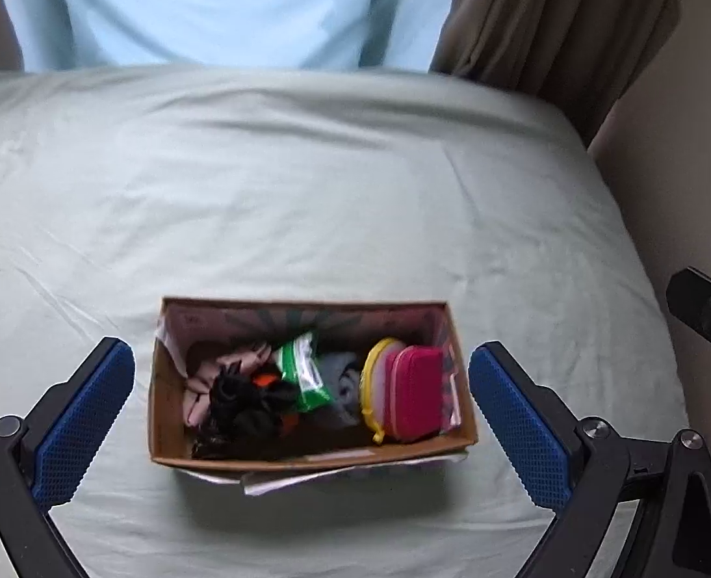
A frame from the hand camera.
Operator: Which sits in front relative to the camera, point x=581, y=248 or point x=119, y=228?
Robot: Point x=119, y=228
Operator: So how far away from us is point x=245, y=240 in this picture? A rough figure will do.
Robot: 528 mm
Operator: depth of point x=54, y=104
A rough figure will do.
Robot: 578 mm
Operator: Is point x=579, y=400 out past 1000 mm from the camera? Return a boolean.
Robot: False
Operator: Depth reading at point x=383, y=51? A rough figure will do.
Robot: 877 mm
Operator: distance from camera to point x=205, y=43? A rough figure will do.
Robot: 771 mm
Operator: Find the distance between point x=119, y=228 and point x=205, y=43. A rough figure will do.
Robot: 575 mm
